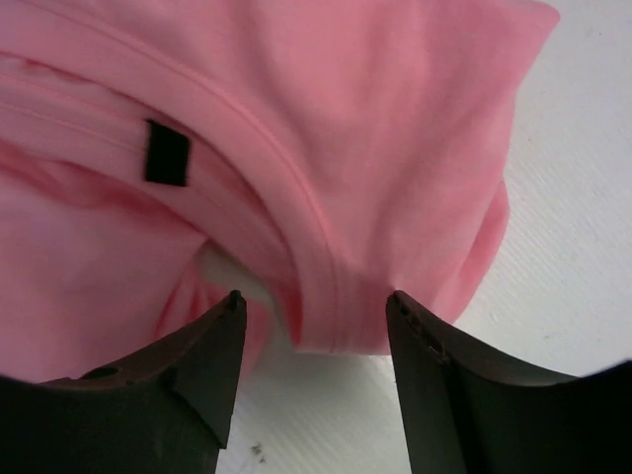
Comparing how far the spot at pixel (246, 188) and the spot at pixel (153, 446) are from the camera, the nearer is the spot at pixel (153, 446).
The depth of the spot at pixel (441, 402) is 8.3 cm.
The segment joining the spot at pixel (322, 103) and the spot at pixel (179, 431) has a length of 10.7 cm.
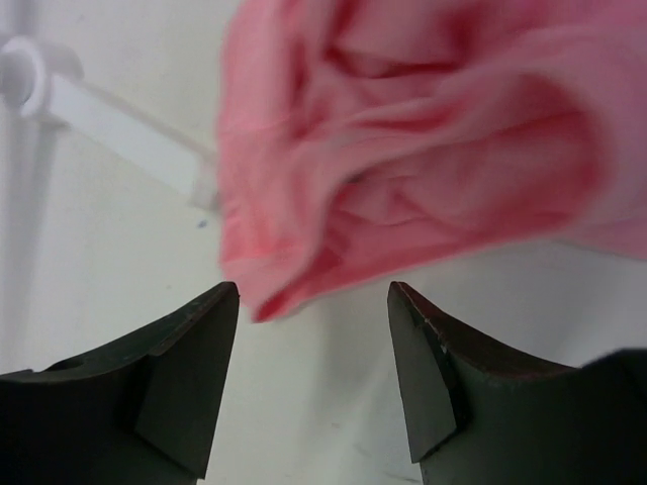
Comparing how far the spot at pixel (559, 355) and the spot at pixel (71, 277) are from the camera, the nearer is the spot at pixel (559, 355).
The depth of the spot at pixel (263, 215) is 21.4 cm.
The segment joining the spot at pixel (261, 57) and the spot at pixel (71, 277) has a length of 27.0 cm.
